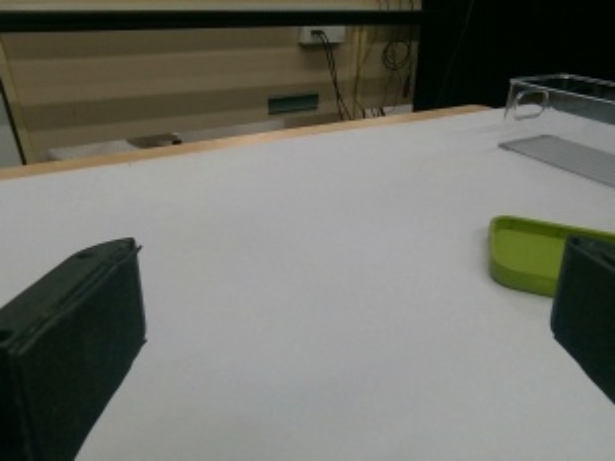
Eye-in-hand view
Measured in 3D, the distance from pixel (220, 115) to the low green tray at (539, 252) is 55 in.
Seen from the camera, the low green tray at (539, 252) lies at a depth of 11 in.
Pixel (244, 186) and pixel (220, 115) differ in depth, and the closer of them is pixel (244, 186).
Of pixel (220, 264) and pixel (29, 49), the one in front from the camera's view is pixel (220, 264).
Pixel (162, 351) lies at roughly 8 in from the camera.
The estimated depth of pixel (119, 105) from the camera is 54 in.
From the lens, pixel (543, 240) is about 12 in away.
